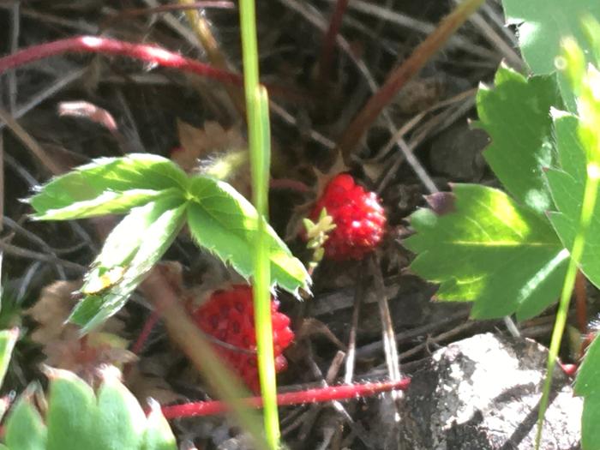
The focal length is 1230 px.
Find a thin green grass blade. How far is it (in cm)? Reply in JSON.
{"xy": [265, 277], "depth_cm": 12.5}
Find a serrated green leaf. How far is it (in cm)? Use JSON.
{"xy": [488, 253], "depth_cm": 16.9}
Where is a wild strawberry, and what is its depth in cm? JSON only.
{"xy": [241, 331], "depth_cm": 17.1}
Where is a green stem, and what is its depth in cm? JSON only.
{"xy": [569, 289], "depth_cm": 13.6}
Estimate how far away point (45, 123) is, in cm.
19.5
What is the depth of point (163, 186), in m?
0.165
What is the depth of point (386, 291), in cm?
18.4
